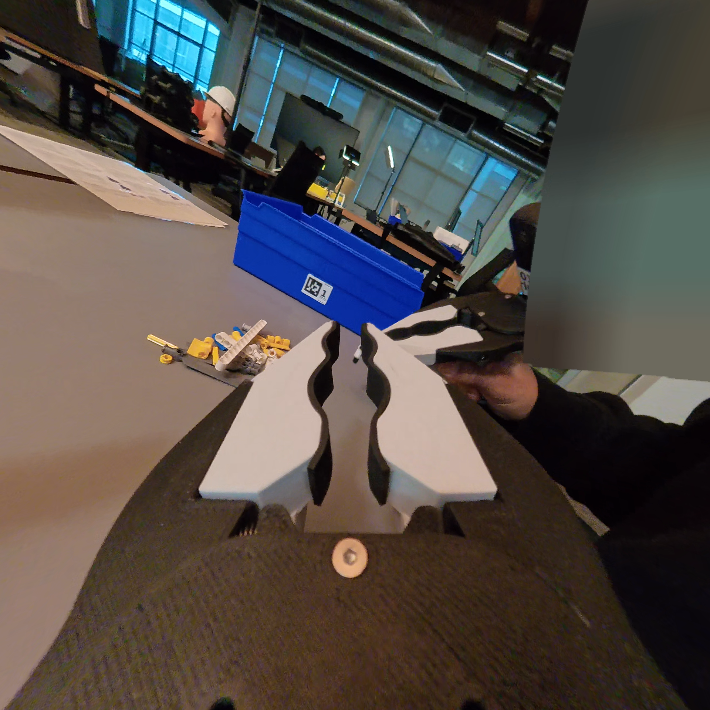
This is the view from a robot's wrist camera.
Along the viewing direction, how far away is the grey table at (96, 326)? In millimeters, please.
Approximately 219 millimeters.
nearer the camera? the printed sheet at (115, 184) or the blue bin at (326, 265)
The blue bin, it seems.
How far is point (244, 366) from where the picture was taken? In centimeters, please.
25 centimeters.
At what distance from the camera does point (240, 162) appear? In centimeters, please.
About 202 centimeters from the camera.
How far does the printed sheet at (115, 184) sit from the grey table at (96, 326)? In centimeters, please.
Somewhere around 43 centimeters.
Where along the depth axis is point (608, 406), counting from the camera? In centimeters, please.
29 centimeters.
